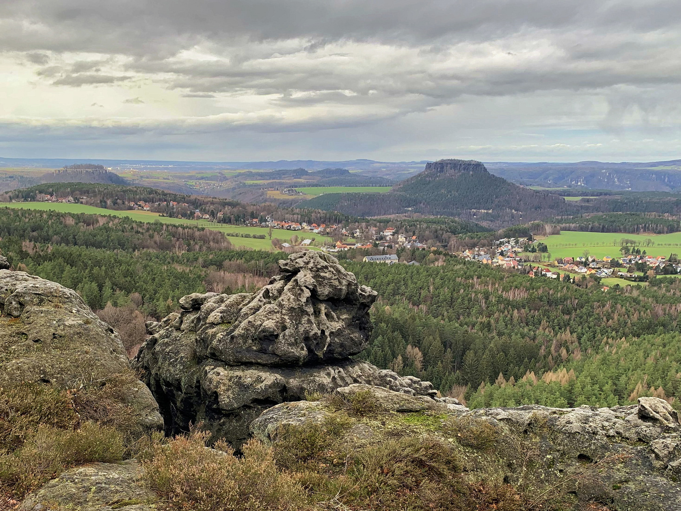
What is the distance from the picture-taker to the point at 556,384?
77.1 metres

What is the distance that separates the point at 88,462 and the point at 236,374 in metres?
10.1

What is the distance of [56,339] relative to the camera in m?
18.7

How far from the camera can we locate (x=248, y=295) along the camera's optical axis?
98.8ft

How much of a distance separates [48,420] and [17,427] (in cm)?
110

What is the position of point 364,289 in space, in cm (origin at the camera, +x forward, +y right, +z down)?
(3020, 142, 220)

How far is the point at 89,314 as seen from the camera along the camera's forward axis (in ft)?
72.0

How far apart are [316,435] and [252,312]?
1183cm

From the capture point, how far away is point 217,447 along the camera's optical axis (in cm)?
1687

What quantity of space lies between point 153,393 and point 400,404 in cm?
1609

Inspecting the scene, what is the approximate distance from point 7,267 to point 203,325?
19025 mm

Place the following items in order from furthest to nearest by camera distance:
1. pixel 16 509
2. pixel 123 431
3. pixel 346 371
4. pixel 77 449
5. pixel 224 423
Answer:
1. pixel 346 371
2. pixel 224 423
3. pixel 123 431
4. pixel 77 449
5. pixel 16 509

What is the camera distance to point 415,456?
13992mm

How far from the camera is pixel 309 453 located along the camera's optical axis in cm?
1455

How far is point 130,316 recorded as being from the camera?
71.9 meters

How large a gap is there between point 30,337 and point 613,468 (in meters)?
21.1

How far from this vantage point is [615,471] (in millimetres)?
14240

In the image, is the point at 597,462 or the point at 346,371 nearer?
the point at 597,462

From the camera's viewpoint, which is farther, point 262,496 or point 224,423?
point 224,423

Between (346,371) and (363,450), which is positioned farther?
(346,371)

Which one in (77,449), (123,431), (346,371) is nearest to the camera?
(77,449)

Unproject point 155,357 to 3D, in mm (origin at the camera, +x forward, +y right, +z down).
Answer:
(27967, -11443, 6307)

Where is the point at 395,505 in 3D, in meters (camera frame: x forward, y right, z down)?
(12.39, 1.38, 6.51)
